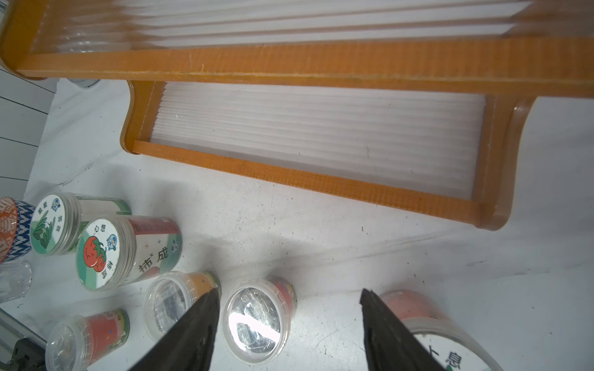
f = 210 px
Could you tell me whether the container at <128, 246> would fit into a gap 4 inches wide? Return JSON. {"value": true}
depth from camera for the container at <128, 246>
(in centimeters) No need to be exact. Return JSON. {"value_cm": 24}
